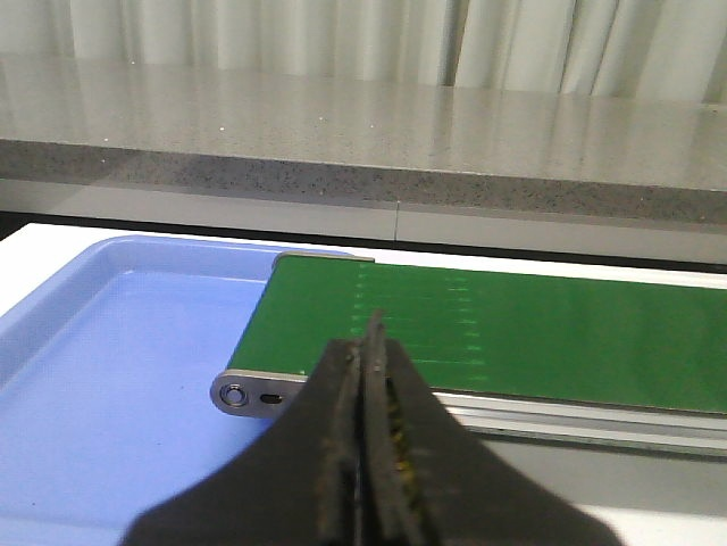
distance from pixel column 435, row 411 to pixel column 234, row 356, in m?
0.249
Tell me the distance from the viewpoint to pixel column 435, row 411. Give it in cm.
8.7
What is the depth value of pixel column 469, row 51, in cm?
112.5
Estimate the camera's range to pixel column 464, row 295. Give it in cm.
40.2
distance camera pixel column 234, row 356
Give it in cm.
31.9
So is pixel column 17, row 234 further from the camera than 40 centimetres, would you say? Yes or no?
Yes
